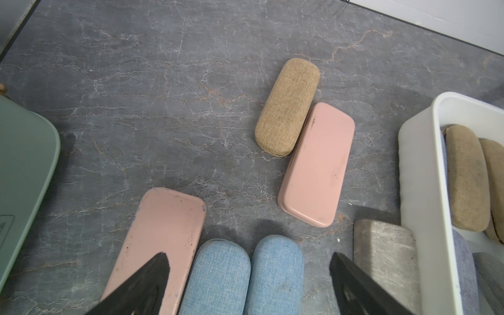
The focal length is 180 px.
How far forward of the tool tip is the white bin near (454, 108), along the tool axis?
[a] 15 centimetres [b] 32 centimetres [c] 22 centimetres [d] 46 centimetres
Answer:
c
Should the end effector go left or right so it's aligned with the white bin?
[a] left [b] right
Answer:
b
For alignment with the pink case near (310, 189), is a left correction of the hand required?
[a] No [b] Yes
Answer:
a
Approach-axis distance from fingertips to the pink case near (310, 189), please.
[a] 8 centimetres [b] 5 centimetres [c] 19 centimetres [d] 12 centimetres
Answer:
d
How far above or below the gripper's pointing line does the white bin sit in the in-hand camera?
[a] 3 centimetres down [b] 3 centimetres up
Answer:
b
